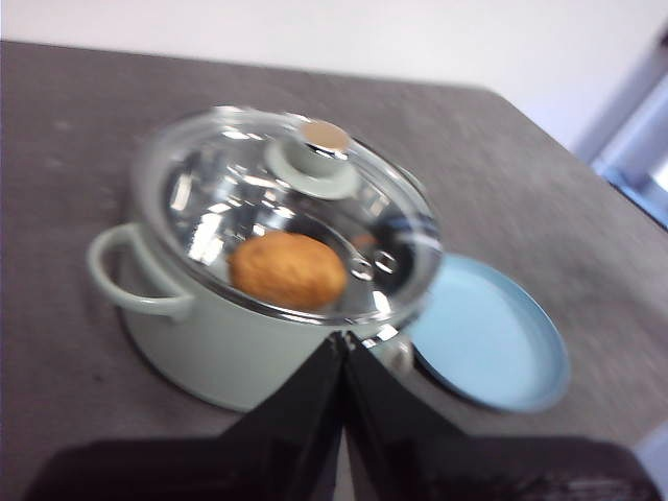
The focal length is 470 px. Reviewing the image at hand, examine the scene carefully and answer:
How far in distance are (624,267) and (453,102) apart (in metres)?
0.49

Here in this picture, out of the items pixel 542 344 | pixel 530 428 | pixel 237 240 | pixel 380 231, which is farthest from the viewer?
pixel 542 344

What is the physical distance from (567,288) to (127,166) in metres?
0.58

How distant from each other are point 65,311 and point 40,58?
1.392ft

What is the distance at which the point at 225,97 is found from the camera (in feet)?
2.35

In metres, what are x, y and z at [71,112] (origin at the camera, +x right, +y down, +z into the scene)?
(-0.321, -0.165, 0.567)

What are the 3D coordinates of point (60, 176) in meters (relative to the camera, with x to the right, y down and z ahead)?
(-0.288, -0.076, 0.487)

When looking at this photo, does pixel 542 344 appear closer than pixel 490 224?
Yes

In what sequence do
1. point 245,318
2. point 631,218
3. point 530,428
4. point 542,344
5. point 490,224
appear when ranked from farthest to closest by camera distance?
1. point 631,218
2. point 490,224
3. point 542,344
4. point 530,428
5. point 245,318

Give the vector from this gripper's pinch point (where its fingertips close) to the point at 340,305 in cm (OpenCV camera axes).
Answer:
(-0.1, 1.4, 22.5)

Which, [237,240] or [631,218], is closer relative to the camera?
[237,240]

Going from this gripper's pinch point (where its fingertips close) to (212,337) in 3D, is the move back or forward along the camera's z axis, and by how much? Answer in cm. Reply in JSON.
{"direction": "forward", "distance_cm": 16.6}

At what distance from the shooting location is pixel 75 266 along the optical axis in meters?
0.42

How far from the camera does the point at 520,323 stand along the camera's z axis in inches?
21.85

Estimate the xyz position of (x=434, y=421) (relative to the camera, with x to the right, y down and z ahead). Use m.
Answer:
(0.017, 0.030, 0.085)

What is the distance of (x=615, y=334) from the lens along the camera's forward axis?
2.009ft

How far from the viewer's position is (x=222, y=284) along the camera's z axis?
0.28 meters

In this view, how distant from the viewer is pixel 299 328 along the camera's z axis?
0.28m

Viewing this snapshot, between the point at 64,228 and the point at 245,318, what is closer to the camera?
the point at 245,318

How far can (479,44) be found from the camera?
105.8cm

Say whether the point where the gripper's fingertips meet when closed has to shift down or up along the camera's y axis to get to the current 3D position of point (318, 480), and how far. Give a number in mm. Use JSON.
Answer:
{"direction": "down", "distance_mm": 19}

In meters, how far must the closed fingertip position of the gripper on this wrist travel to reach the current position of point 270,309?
0.15

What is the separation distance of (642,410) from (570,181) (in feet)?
1.69

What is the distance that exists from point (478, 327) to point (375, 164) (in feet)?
0.73

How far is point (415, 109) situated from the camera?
3.041 feet

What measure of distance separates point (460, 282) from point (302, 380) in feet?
1.63

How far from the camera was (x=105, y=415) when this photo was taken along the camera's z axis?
0.34m
